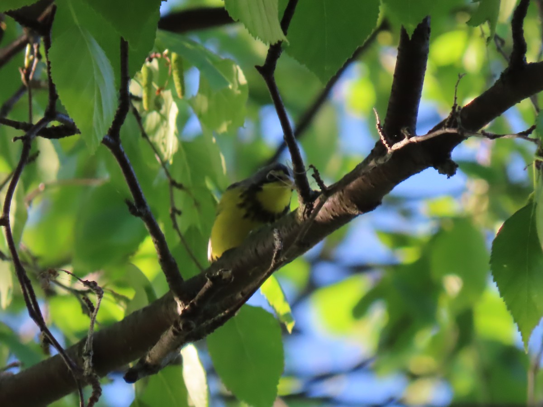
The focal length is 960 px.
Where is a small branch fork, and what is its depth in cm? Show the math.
Location: (135, 186)
Endpoints: (121, 38), (180, 301)
Size in pixels = √((180 - 121)² + (301 - 38)²) = 270 px
True size ≈ 19.0 cm
Depth = focal length · true size / size in pixels = 960 · 19.0 / 270 = 67.6 cm
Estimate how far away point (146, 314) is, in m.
0.723
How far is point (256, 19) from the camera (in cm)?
51.9
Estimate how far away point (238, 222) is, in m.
0.948
